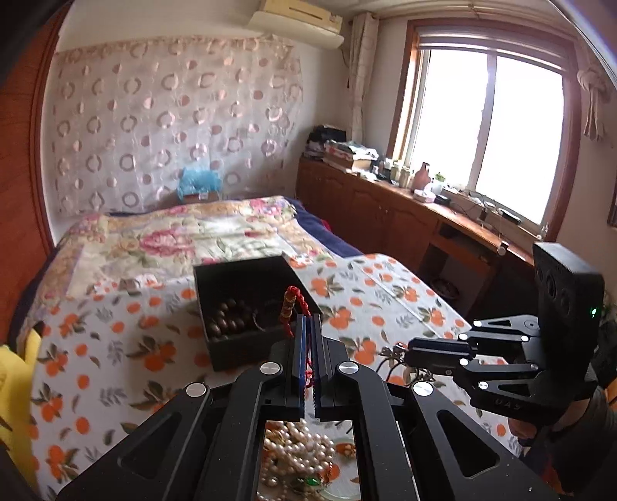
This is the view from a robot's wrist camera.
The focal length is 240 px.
viewer distance to the point at (328, 466)	148 millimeters.
the point at (479, 133) depth from viewpoint	1189 millimeters.
real distance the point at (365, 127) to the point at (430, 350)	2286 millimeters.
lens-to-point at (412, 94) distance	1532 millimeters.
larger camera distance the point at (365, 127) or the point at (272, 394)	The point at (365, 127).
direct distance the point at (289, 396)–the point at (328, 466)	154 millimeters.
estimated depth of the point at (430, 350)	157 millimeters.
the point at (289, 396) observed depth	71 millimeters.
